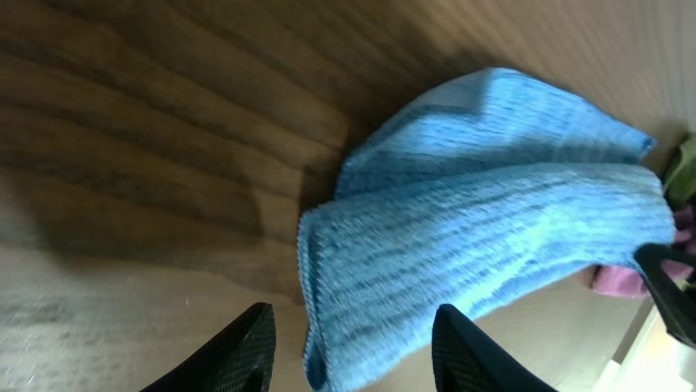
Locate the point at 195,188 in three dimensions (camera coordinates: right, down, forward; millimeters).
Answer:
(-42, -2, 95)

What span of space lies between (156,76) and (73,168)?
0.089 ft

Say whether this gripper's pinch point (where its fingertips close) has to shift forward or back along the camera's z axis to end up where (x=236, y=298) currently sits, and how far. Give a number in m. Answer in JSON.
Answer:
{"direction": "forward", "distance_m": 0.021}

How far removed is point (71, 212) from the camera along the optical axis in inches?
3.13

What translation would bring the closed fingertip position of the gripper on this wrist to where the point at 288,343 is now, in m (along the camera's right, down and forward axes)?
(-0.024, 0.024, 0.044)

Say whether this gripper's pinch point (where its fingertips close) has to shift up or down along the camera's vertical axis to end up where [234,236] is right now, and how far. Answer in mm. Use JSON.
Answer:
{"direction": "up", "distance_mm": 21}

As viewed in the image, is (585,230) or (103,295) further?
(585,230)

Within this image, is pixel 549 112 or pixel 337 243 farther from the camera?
pixel 549 112

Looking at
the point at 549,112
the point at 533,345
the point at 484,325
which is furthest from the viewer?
the point at 533,345

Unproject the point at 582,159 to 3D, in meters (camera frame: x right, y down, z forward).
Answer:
(0.151, -0.024, 0.229)

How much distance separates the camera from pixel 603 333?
0.617 meters

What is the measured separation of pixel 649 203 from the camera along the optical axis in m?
0.242

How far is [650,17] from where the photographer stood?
241 millimetres

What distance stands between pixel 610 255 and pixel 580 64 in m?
0.143

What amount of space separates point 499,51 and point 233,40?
4.63 inches

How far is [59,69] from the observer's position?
2.74 inches

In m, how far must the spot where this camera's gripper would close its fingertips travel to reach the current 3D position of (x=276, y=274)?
0.037

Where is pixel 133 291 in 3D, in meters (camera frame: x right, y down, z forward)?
(-0.059, 0.026, 0.094)

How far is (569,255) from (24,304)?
0.267m

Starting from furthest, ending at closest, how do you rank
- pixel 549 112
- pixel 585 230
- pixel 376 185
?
1. pixel 585 230
2. pixel 549 112
3. pixel 376 185

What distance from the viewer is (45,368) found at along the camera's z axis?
0.088 meters

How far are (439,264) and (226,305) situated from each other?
0.077 m

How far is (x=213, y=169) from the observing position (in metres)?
0.096

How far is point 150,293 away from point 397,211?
78mm

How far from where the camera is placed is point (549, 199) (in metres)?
0.172

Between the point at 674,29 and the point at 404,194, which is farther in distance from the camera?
the point at 674,29

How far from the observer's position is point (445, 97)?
0.423ft
